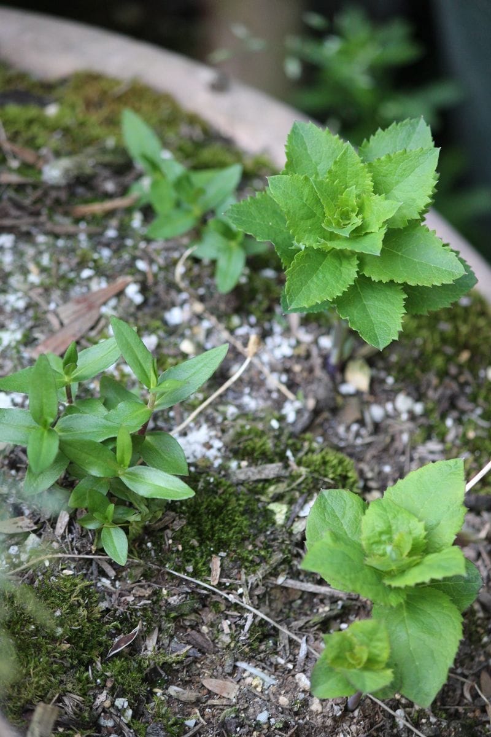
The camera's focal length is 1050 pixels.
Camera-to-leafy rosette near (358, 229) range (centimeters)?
35.4 cm.
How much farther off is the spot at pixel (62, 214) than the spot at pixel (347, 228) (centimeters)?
10.4 cm.
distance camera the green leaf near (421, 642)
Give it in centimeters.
32.3 cm.
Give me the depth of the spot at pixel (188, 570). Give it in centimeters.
36.6 cm.
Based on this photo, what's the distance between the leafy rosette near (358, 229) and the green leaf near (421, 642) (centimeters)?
13.5 cm.
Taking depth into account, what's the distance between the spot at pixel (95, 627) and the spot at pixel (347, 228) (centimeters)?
15.7 cm.
